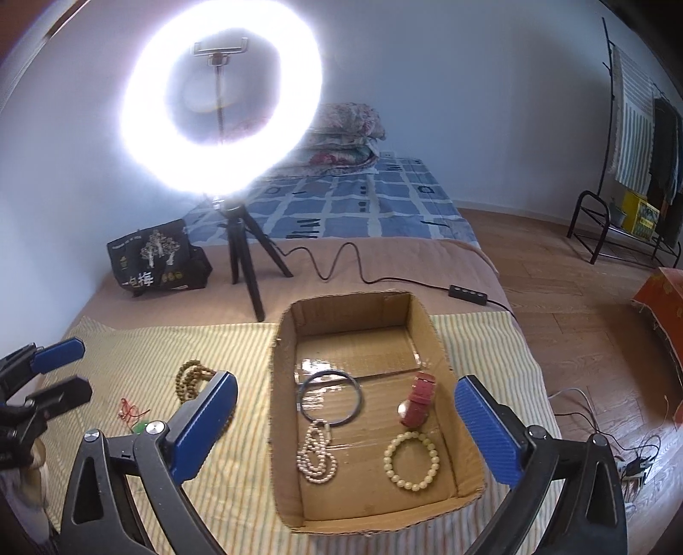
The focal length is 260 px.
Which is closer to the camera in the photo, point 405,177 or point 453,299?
point 453,299

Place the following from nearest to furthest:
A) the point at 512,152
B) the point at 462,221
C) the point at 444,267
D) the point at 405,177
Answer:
the point at 444,267 → the point at 462,221 → the point at 405,177 → the point at 512,152

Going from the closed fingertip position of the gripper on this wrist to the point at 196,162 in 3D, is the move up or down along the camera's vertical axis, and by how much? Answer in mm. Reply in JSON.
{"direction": "up", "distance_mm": 215}

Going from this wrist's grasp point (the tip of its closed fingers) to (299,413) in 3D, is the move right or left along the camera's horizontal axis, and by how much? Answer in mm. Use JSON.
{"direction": "left", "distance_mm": 51}

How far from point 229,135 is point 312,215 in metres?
0.466

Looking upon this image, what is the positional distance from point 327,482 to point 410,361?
6.93 inches

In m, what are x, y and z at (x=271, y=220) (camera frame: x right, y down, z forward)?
(-0.207, -0.218, 0.713)

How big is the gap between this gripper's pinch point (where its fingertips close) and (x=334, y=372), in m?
0.184

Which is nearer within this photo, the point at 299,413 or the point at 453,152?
the point at 299,413

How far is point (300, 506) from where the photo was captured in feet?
0.610

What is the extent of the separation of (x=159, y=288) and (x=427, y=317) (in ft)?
1.733

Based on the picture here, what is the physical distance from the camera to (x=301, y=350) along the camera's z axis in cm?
33.7

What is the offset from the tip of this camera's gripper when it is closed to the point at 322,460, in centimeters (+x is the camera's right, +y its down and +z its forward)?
(-2.2, 12.6, 9.6)

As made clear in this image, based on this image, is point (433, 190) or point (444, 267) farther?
point (433, 190)

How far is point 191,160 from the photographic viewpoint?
0.273 meters

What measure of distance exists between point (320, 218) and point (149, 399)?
1.944 feet

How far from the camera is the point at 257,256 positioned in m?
0.548

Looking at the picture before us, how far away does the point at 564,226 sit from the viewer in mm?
1395

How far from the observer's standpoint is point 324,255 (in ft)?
1.738

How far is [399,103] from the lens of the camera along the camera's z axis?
46.07 inches

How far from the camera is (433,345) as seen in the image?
27.8 cm

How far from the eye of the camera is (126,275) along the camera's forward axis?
1.374ft

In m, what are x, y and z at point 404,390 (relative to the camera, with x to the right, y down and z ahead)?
(0.071, 0.109, 0.287)

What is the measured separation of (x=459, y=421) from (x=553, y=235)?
1733 millimetres

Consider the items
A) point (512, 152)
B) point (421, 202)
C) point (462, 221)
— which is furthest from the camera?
point (512, 152)

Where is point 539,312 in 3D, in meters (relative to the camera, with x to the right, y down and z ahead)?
(0.750, 0.062, 0.798)

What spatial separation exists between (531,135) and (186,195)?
6.371 ft
